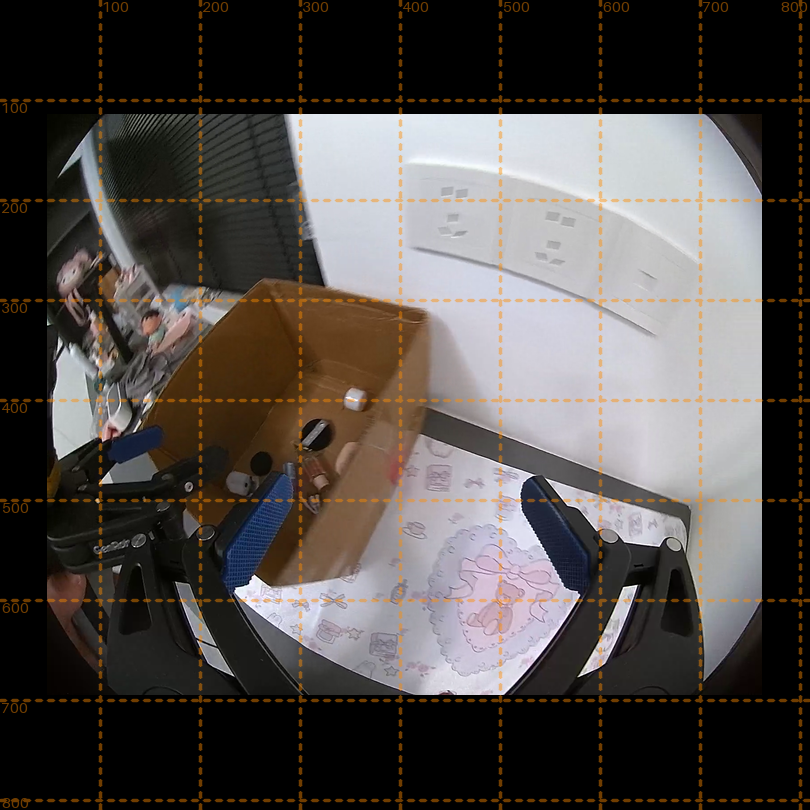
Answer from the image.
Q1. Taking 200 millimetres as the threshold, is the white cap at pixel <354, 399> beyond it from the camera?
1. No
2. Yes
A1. 2

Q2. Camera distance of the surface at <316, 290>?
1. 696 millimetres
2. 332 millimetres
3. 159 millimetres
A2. 2

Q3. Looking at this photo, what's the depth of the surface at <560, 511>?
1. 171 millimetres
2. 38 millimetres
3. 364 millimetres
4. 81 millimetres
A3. 4

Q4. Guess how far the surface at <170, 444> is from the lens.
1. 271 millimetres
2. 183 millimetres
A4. 1

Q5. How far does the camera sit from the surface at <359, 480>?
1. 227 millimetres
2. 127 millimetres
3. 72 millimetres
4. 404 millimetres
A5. 1

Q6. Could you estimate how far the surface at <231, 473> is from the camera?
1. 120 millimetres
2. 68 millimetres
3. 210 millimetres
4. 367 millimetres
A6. 4

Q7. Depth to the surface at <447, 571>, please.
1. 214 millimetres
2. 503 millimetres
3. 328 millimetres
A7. 3

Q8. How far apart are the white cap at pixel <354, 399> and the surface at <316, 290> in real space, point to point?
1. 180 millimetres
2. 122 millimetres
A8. 1

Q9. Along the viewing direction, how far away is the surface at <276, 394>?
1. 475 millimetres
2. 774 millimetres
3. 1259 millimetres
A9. 1

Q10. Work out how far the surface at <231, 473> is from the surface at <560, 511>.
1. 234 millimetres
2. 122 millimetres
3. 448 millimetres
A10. 3

